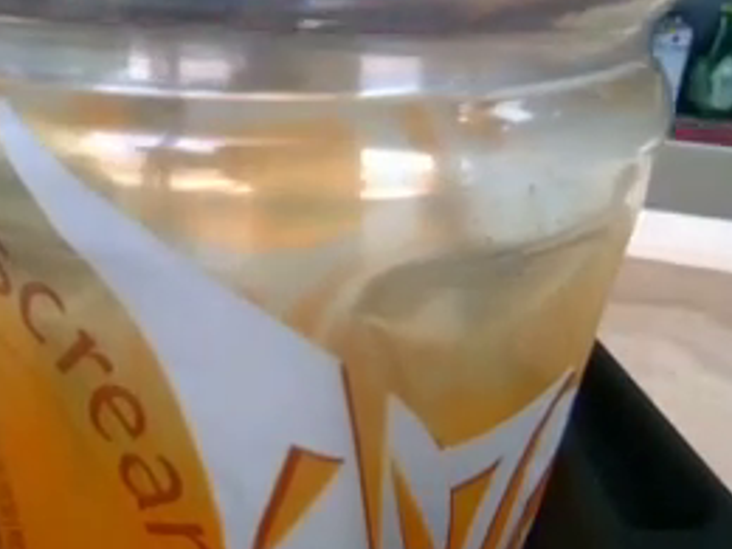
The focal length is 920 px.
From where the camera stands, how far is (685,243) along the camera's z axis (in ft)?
1.124

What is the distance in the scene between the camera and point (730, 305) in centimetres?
45.2

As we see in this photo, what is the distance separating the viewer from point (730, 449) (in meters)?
0.477

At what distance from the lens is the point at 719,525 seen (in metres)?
0.087
